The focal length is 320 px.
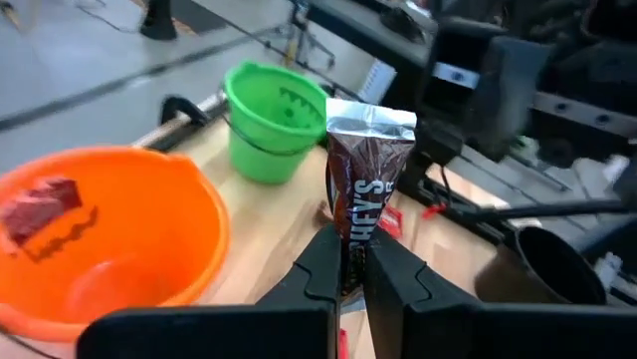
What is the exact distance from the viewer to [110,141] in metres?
1.510

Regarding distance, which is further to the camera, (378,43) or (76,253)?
(378,43)

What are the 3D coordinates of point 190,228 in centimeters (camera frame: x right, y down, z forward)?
(-12.9, 4.5, 31.7)

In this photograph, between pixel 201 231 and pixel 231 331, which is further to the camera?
pixel 201 231

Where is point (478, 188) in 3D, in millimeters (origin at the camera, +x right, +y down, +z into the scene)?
(373, 14, 764)

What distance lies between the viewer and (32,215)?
254 mm

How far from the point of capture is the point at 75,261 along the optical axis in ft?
1.000

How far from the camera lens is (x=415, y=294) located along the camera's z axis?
6.2 cm

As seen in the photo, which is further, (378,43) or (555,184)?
(555,184)

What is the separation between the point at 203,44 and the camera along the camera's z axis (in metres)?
2.462

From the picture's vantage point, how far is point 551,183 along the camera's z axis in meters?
3.054

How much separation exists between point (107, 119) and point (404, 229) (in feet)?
5.384

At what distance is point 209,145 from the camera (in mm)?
529

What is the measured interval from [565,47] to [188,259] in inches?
13.39

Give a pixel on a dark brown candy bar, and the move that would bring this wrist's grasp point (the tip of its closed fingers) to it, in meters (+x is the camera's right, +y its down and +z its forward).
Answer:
[363,170], offset (0.002, -0.023, -0.020)

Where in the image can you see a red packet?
(45, 194)

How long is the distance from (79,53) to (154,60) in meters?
0.400

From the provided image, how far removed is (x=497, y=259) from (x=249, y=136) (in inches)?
16.42

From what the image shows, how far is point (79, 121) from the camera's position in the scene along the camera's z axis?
4.994ft
